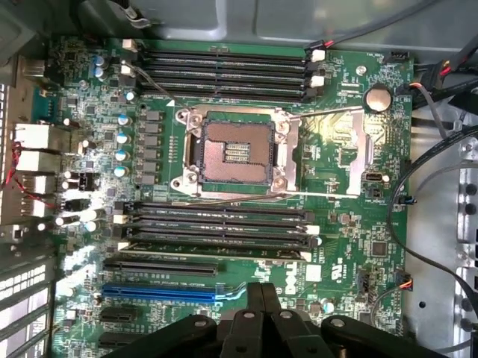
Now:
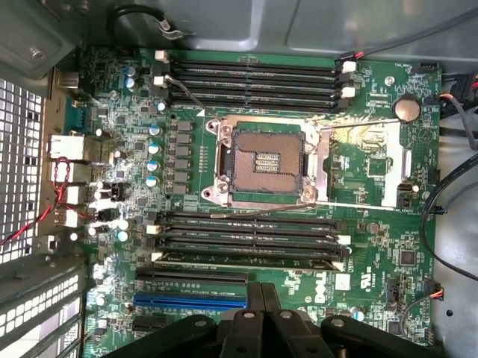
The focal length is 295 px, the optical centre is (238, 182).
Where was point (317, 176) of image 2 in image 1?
[286, 166]
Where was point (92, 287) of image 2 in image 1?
[62, 278]
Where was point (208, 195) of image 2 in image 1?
[177, 185]
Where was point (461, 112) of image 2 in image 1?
[430, 101]
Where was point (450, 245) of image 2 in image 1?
[421, 236]
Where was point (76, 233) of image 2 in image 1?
[44, 223]
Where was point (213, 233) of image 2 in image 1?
[182, 224]
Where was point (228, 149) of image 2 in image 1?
[197, 139]
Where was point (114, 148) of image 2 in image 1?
[84, 138]
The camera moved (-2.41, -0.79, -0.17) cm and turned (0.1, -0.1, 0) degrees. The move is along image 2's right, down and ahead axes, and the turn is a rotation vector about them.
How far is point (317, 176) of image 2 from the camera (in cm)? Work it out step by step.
Match in image 1: (286, 166)
Lens distortion: small
Without the rotation = (286, 166) rotated by (-0.1, 0.1, 0) degrees = (287, 167)
Disparity in x = 287 - 317 = -30 px
Pixels from centre = 287 - 238 = 49 px
Depth = (focal length × move right - pixels from centre × move ahead) / disparity = (295 × (-2.41) - 49 × (-0.17)) / (-30) = (-710.95 - (-8.33)) / (-30) = -702.62 / (-30) = 23.4 cm
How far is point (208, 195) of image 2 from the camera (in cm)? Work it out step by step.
Match in image 1: (177, 185)
Lens distortion: small
Without the rotation = (177, 185) rotated by (-0.1, 0.1, 0) degrees = (178, 186)
Disparity in x = 178 - 208 = -30 px
Pixels from centre = 178 - 238 = -60 px
Depth = (focal length × move right - pixels from centre × move ahead) / disparity = (295 × (-2.41) - (-60) × (-0.17)) / (-30) = (-710.95 - 10.2) / (-30) = -721.15 / (-30) = 24.0 cm
